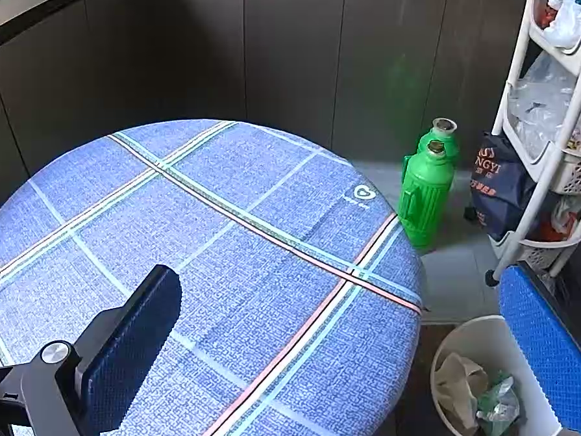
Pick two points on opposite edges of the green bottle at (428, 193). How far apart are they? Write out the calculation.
Real size ≈ 12.2 cm
Opposite edges: (402, 186), (445, 199)
Apparent size = √((445 − 402)² + (199 − 186)²) = 45 px
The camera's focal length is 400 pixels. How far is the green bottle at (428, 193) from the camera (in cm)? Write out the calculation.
Distance from the camera = focal length × real size ÷ apparent size = 400 × 12.2 ÷ 45 = 108.4 cm
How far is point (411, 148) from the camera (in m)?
1.395
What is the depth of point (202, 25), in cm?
115.8
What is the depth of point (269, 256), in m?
0.417
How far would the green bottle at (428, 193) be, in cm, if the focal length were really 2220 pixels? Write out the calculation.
Distance from the camera = focal length × real size ÷ apparent size = 2220 × 12.2 ÷ 45 = 601.9 cm
